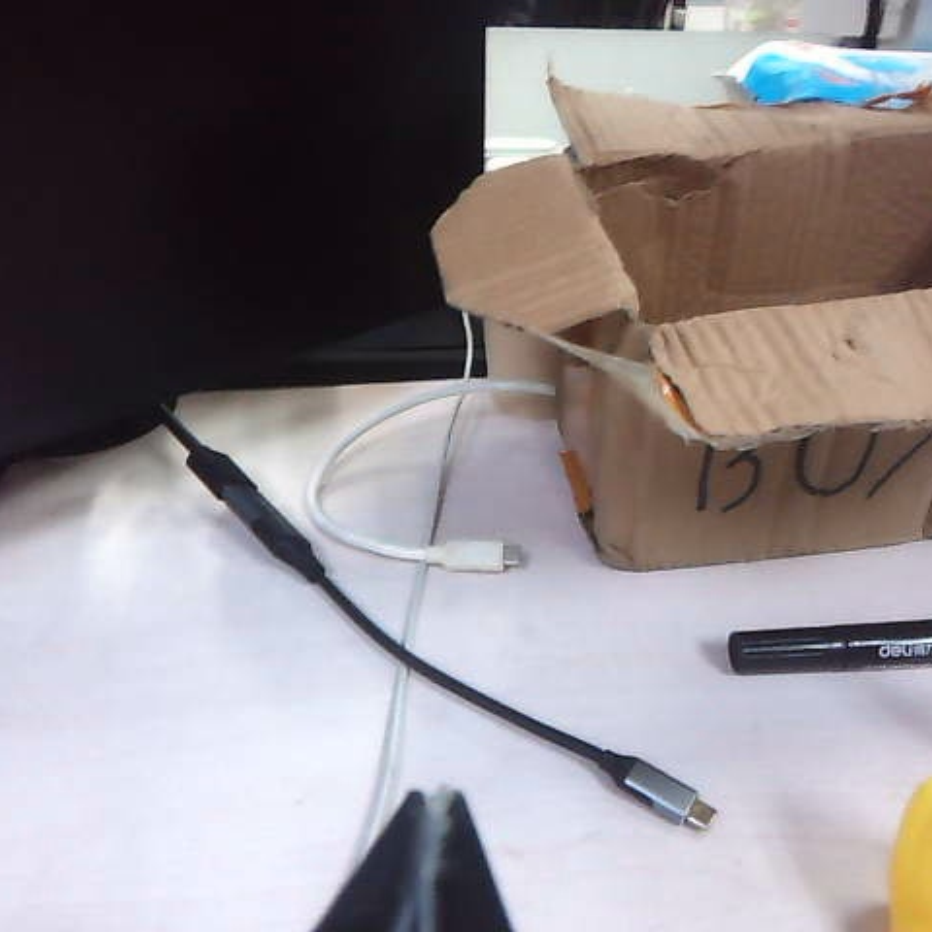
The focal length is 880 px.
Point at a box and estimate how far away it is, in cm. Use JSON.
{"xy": [830, 319], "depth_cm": 27.0}
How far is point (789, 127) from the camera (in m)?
0.362
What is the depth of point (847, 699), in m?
0.309
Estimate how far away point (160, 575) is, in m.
0.354
